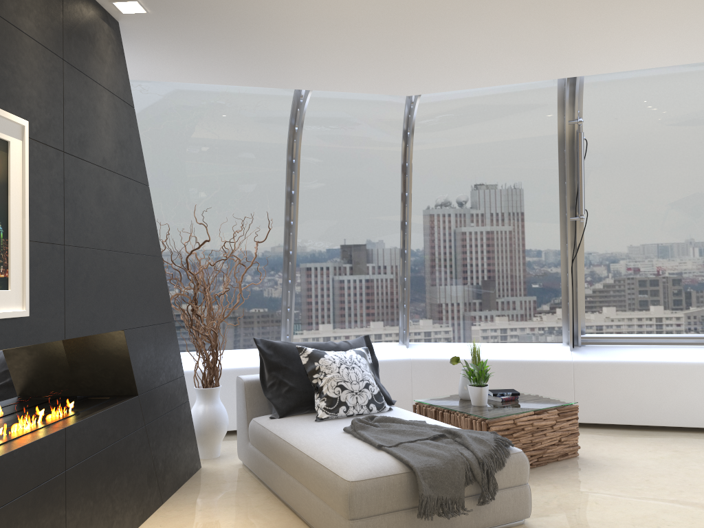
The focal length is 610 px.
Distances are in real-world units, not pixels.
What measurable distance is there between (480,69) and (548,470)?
116 inches

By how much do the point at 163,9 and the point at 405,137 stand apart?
3.16 metres

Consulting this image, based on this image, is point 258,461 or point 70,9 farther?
point 258,461

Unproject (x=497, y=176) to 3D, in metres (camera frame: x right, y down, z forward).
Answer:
(1.43, -0.86, 5.99)

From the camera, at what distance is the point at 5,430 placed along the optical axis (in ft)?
8.62

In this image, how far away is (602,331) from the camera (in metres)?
6.09

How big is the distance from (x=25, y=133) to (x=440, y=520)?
8.83ft

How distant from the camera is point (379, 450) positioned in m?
3.40

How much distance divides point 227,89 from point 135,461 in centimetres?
324

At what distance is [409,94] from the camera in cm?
489

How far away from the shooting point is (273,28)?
11.8 ft

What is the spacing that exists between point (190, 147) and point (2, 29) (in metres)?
3.22

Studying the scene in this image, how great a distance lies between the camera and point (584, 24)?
3632 mm

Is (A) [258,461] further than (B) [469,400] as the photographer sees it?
No

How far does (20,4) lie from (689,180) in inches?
211

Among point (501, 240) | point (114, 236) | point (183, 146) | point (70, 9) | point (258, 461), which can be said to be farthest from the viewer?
point (501, 240)

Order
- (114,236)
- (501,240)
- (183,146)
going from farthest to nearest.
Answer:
(501,240), (183,146), (114,236)

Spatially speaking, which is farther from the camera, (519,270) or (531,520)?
(519,270)

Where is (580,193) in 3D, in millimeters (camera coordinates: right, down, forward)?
(2074, -639, 5531)

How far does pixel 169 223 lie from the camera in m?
5.74

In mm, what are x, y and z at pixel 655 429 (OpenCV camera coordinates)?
(2781, 1515, 5587)

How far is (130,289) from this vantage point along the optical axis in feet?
11.6

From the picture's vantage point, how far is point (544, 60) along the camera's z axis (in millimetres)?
4201
